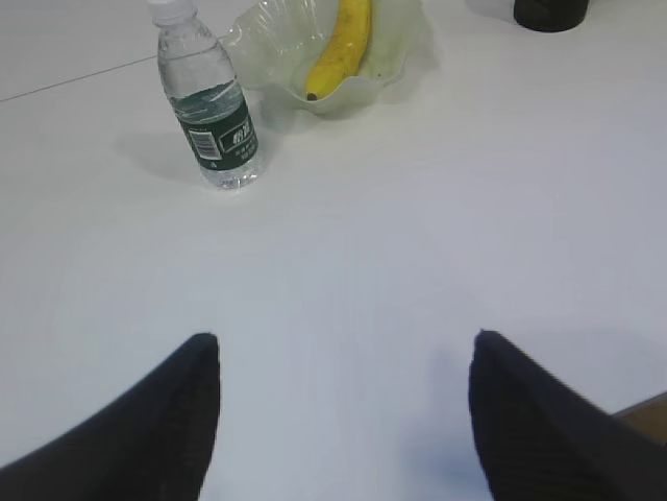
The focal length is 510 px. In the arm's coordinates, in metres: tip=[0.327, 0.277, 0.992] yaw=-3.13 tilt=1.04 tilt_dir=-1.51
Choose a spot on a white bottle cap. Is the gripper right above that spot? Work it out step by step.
White bottle cap: pixel (168, 16)
Where the gripper would land: below the picture
Error right in the picture ~ -0.126 m
Error up in the picture ~ 0.290 m
Picture right, in the arm's axes = (cos(yaw), sin(yaw)) = (cos(-3.13), sin(-3.13)) = (-1.000, -0.012)
Picture up, in the arm's axes = (-sin(yaw), cos(yaw)) = (0.012, -1.000)
Move = error right * picture right + error up * picture up = -0.126 * (-1.000, -0.012) + 0.290 * (0.012, -1.000) = (0.129, -0.288) m
Target = tip + move = (0.327, 0.277) + (0.129, -0.288) = (0.456, -0.011) m
Distance to move = sqrt(0.129**2 + (-0.288)**2) = 0.316 m
Lined up (within 0.02 m)? 0.316 >= 0.02, so no
